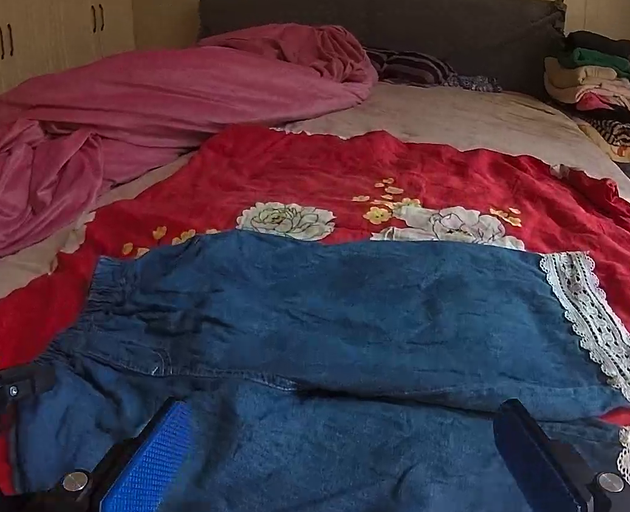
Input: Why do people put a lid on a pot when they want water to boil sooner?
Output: The lid traps heat and steam, so the water warms up faster.
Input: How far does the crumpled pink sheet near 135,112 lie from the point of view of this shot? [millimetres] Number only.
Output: 657
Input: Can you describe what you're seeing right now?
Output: Blue denim pants with white lace cuffs are laid out on a red floral cloth on a bed, with a pink sheet bunched up on the left and a stack of folded clothes at the back right.
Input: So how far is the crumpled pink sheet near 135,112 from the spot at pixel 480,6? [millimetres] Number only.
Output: 1903
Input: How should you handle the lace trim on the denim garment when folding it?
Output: Grip the denim beside the lace rather than the lace itself, so it doesn't snag or tear.
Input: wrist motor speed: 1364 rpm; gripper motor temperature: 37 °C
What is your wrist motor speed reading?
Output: 1364 rpm
